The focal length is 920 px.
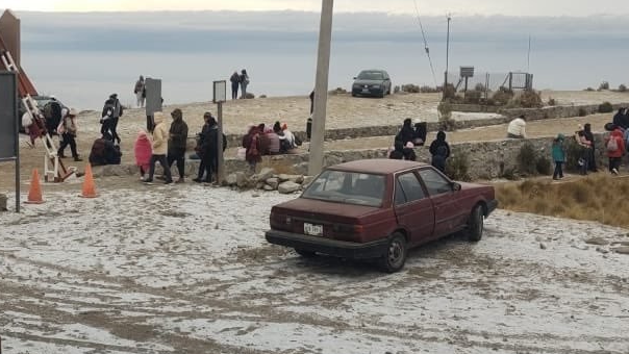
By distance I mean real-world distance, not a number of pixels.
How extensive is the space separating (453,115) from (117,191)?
2270 centimetres

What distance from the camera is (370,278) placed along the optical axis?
12.7 meters

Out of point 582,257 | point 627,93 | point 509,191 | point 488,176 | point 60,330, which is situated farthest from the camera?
point 627,93

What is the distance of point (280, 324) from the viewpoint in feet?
33.7

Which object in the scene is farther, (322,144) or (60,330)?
(322,144)

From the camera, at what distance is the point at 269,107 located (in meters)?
40.1

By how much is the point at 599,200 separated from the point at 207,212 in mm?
10069

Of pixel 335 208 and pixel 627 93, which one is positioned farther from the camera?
pixel 627 93

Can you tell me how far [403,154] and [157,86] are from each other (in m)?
11.1

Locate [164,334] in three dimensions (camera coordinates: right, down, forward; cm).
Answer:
(-159, 167, 959)

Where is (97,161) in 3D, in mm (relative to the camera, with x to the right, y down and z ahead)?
(-5397, -376, 22355)

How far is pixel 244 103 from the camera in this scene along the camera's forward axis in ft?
139

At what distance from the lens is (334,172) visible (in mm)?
13491

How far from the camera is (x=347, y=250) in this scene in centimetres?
1231

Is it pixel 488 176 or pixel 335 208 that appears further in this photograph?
pixel 488 176

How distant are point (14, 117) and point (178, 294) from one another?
6652 mm

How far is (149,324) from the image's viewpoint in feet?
32.7

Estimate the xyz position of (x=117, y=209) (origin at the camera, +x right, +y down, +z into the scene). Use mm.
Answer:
(-3702, 617, 16913)

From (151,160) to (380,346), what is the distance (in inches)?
467

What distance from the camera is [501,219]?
17479mm

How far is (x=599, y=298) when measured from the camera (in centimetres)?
1213

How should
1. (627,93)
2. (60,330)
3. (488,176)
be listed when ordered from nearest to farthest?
(60,330), (488,176), (627,93)

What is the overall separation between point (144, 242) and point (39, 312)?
421 centimetres
